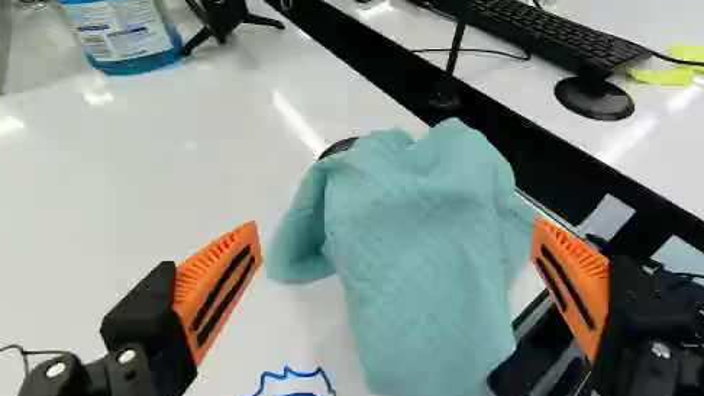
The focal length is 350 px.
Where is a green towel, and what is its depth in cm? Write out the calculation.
Pixel: (422, 225)
Edge pixels: (332, 156), (510, 353)
Span in pixels = sqrt((510 - 332)^2 + (353 - 156)^2) = 266 px
True span: about 16.0 cm
Depth = focal length * true span / span in pixels = 350 * 16.0 / 266 = 21.1 cm
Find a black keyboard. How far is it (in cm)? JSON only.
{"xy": [583, 51], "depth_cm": 43.9}
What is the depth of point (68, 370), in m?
0.10
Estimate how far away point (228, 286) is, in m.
0.15
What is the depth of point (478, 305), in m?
0.20
